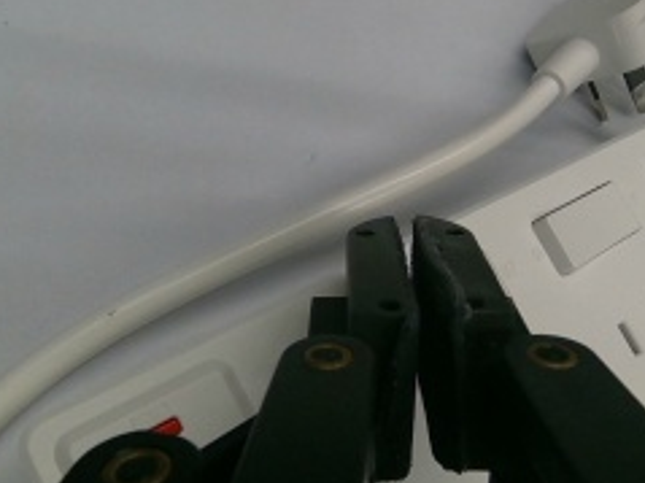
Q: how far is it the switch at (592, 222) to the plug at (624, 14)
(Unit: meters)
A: 0.06
